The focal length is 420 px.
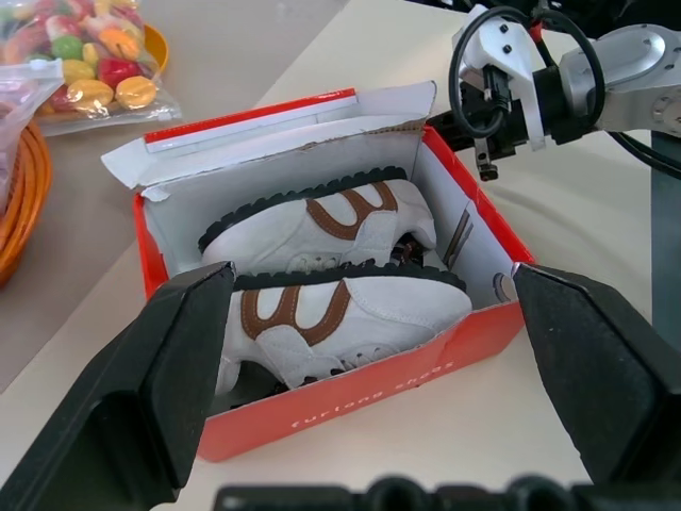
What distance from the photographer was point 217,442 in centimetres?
20.3

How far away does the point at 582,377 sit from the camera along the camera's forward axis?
74 millimetres

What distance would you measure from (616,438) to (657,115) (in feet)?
0.830

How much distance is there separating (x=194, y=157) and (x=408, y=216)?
13.7 centimetres

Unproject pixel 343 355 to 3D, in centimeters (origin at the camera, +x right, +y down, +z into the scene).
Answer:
(0.2, 5.0, 21.1)

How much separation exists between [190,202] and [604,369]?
0.773ft

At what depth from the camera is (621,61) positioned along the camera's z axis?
24.6 centimetres

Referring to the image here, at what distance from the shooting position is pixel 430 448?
22.9cm

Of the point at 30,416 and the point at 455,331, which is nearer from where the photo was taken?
the point at 455,331

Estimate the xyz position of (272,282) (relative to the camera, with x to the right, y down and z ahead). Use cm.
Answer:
(-3.5, 1.5, 22.6)

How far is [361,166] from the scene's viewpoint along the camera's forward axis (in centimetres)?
27.9

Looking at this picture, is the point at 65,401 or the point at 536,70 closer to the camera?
the point at 65,401

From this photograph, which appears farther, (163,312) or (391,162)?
(391,162)

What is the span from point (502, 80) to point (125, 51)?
34.2 cm

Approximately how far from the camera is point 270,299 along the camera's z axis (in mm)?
218

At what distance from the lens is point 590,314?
7.2 centimetres

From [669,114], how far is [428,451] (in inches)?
9.36

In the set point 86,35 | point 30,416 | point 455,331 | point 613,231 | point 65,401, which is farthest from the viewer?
point 86,35

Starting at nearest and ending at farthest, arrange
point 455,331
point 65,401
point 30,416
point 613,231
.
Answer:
point 65,401 < point 455,331 < point 30,416 < point 613,231

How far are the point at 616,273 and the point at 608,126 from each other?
106 mm

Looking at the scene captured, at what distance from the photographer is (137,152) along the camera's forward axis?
0.873ft

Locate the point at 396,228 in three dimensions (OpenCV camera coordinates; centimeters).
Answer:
(3.5, -1.7, 25.8)

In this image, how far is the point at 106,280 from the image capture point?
0.992 feet
